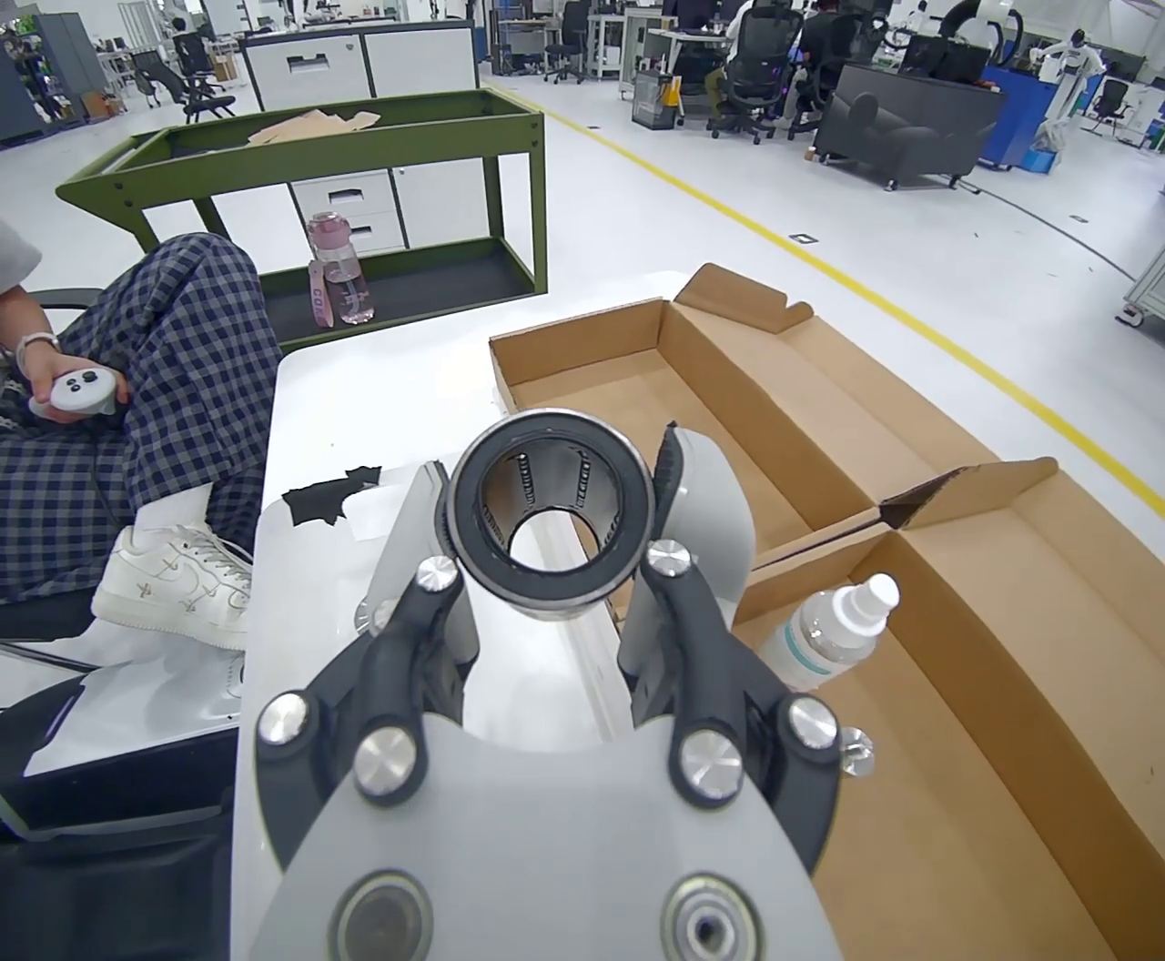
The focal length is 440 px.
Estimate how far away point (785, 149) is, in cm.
351.0
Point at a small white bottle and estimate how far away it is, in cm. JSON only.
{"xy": [829, 628], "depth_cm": 21.4}
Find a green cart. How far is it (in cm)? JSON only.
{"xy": [363, 148], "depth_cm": 64.8}
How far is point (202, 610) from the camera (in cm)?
45.6
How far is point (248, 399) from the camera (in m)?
0.561
